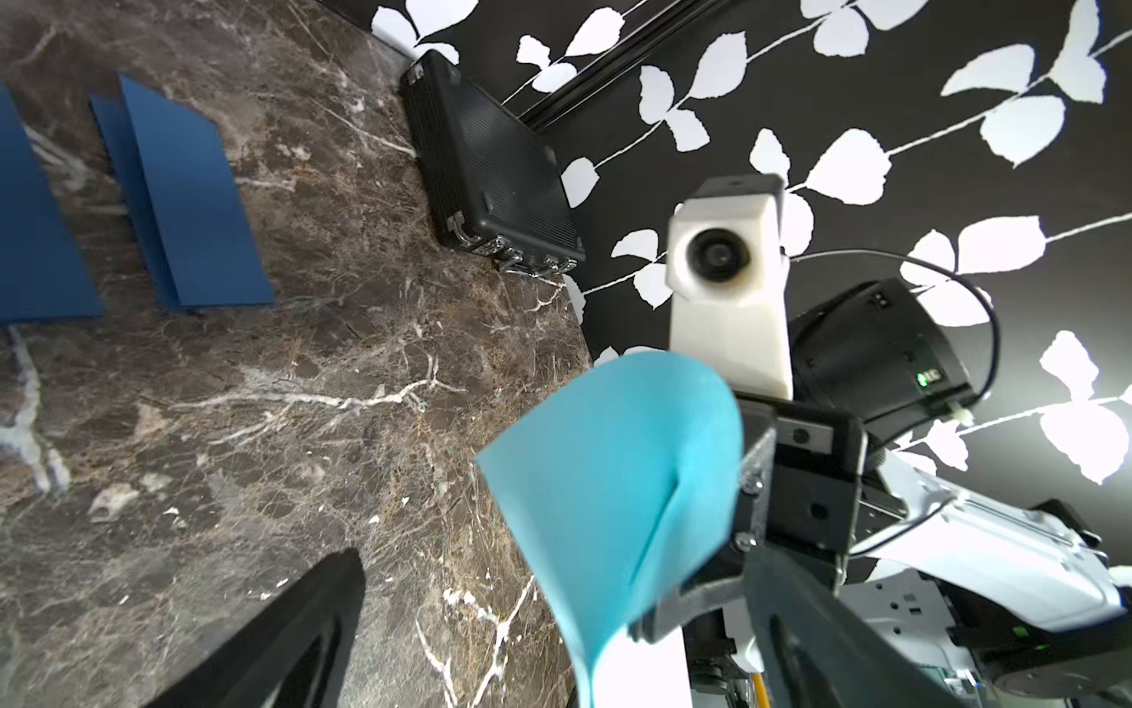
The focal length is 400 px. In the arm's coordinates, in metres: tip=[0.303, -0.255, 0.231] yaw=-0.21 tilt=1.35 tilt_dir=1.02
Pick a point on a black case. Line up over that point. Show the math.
Black case: pixel (493, 183)
Going straight down, the gripper lands at: (182, 631)
Gap right in the image ≈ 0.072 m
Gap up in the image ≈ 0.405 m
Image right, in the arm's axes = (cos(yaw), sin(yaw)) = (cos(-0.21), sin(-0.21)) = (0.978, -0.208)
Image up, in the arm's axes = (-sin(yaw), cos(yaw)) = (0.208, 0.978)
Move = gap right · image right + gap up · image up = 0.072 · (0.978, -0.208) + 0.405 · (0.208, 0.978) = (0.155, 0.381) m
Goal = tip + move = (0.303, -0.255) + (0.155, 0.381) = (0.458, 0.126) m
Length of the move = √(0.155² + 0.381²) = 0.411 m
Lined up before moving (within 0.02 m)? 0.411 ≥ 0.02, so no
